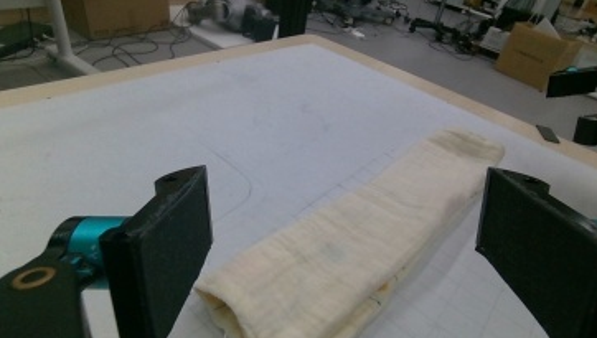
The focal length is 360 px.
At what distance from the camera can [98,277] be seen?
0.07 meters

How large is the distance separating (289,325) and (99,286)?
0.13m

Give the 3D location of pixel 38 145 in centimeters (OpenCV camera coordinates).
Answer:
(-21.0, -1.9, 29.4)

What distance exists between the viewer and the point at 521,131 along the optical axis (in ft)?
1.62

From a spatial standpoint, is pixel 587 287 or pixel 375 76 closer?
pixel 587 287

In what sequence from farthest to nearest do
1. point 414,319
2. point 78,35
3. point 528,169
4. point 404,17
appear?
point 404,17, point 78,35, point 528,169, point 414,319

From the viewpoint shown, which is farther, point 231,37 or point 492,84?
point 492,84

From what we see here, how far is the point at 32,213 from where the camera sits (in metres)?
0.24

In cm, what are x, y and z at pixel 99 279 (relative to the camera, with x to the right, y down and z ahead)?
(-4.0, 2.2, 7.4)

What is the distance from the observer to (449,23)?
348.2 centimetres

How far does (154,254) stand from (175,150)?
0.26 metres

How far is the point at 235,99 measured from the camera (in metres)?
0.41

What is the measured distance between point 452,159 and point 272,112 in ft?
0.63

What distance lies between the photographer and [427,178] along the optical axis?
0.30 m

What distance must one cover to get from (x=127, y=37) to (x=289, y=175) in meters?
2.31

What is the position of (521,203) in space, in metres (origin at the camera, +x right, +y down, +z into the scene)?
(0.053, 0.008, 0.082)

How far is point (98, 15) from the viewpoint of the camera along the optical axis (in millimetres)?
2038

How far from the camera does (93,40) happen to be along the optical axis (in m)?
2.09

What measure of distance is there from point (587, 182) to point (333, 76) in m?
0.33

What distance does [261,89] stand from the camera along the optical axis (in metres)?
0.43

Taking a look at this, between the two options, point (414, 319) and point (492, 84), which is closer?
point (414, 319)

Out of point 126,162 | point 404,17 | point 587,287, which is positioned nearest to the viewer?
point 587,287

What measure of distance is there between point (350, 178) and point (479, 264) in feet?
0.40
